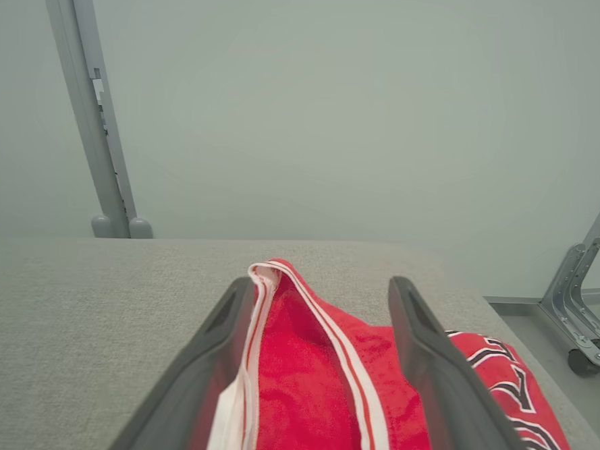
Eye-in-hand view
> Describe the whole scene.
A crumpled red piece of fabric with white trim lies on a grey surface, with two dark, blurry gripper fingers in front of it. Behind the surface is a plain, pale grey-green wall or panel with a metal post at the left. At the right edge there is part of a metal frame with a caster wheel on the floor.
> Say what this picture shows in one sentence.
A gripper's two fingers are positioned over a crumpled red and white garment on a grey surface.
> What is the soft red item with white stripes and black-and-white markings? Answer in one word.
Clothing
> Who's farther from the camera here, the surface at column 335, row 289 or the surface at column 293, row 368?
The surface at column 335, row 289.
